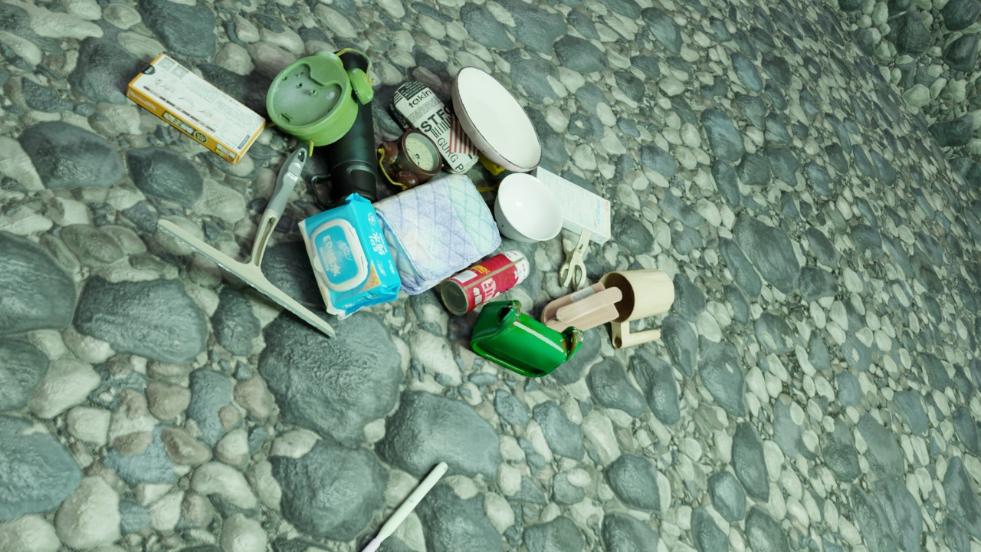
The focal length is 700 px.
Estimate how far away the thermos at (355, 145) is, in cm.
98.8
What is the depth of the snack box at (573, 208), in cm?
120.0
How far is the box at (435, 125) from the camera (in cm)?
109.8
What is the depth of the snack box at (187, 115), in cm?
90.5
